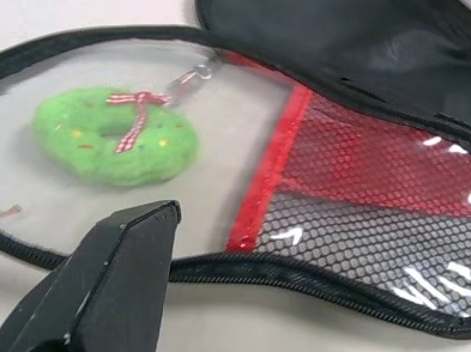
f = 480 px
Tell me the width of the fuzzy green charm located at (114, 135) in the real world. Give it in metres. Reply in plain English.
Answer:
A grasp on the fuzzy green charm located at (114, 135) requires a jaw opening of about 0.075 metres.
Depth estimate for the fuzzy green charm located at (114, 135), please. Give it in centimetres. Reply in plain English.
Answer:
The distance from the camera to the fuzzy green charm located at (114, 135) is 21.9 centimetres.
